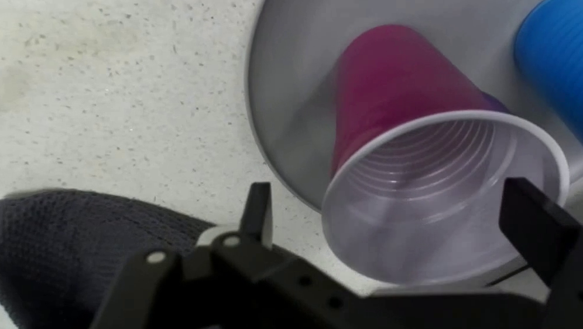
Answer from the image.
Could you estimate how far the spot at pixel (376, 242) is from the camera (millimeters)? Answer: about 198 mm
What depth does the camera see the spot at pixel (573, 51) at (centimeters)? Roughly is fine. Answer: about 20 cm
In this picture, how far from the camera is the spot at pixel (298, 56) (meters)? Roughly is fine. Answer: about 0.24 m
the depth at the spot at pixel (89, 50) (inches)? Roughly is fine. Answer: about 9 in
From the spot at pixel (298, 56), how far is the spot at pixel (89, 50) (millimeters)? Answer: about 117 mm
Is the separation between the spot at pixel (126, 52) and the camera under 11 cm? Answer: no
